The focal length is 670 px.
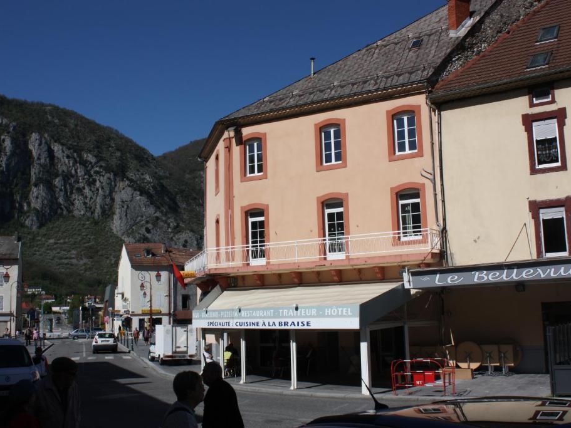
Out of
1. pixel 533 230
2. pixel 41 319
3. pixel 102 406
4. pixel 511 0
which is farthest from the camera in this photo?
pixel 41 319

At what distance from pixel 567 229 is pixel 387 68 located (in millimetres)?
9420

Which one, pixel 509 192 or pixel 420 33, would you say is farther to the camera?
pixel 420 33

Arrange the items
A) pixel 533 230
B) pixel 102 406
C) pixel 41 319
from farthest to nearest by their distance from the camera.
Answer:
pixel 41 319, pixel 533 230, pixel 102 406

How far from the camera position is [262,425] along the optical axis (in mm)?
13909

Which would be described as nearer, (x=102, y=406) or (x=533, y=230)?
(x=102, y=406)

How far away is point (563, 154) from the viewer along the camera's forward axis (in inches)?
809

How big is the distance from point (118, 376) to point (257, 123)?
11841mm

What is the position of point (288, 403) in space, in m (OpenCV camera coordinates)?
(0.07, 5.11, 17.95)

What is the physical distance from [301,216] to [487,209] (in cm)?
701

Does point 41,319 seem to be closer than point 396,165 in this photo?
No

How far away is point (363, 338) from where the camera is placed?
64.5ft

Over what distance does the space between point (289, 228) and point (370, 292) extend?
5236mm

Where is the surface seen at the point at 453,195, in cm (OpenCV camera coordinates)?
(572, -64, 2262)

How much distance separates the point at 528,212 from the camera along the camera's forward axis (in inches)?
829

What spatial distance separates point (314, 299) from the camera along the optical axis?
22.2 metres

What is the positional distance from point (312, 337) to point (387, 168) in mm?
7554

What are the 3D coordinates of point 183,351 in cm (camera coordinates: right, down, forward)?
(-489, 664, 3206)

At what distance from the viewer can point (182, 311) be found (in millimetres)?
61654

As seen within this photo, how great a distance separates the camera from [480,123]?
877 inches

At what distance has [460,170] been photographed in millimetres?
22573

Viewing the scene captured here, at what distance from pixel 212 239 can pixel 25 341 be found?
37136 mm

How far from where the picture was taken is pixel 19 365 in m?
16.8
